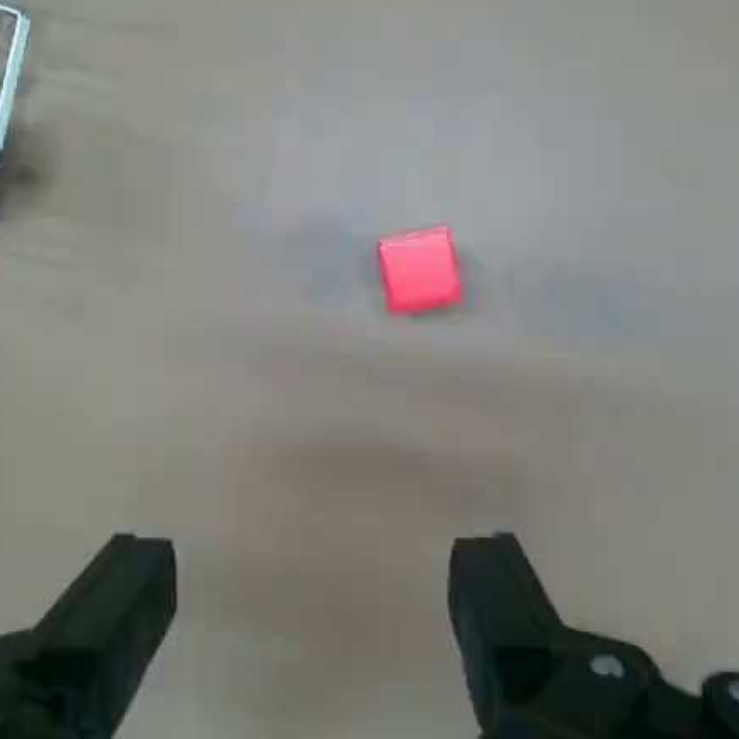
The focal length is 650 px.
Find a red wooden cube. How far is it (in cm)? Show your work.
Location: (417, 261)
Edges: (412, 230), (427, 310)
Size in the image = sqrt((427 - 412)^2 + (310 - 230)^2) = 81 px
Physical size ≈ 5.3 cm
Depth = focal length * physical size / size in the image = 650 * 5.3 / 81 = 42.5 cm
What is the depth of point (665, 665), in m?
0.568
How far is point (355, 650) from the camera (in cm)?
58.7
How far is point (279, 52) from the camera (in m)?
0.527
